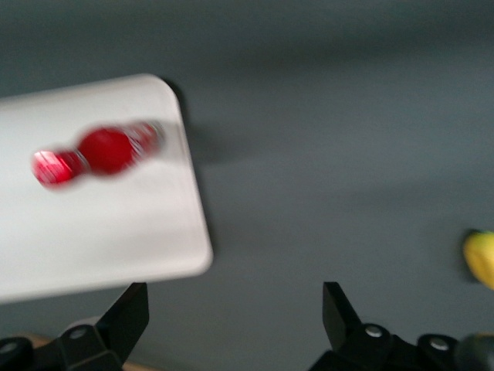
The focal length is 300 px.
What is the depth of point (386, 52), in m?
0.344
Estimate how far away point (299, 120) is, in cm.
36.5
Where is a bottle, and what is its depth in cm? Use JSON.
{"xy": [109, 148], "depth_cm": 24.2}
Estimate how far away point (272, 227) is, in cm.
40.3
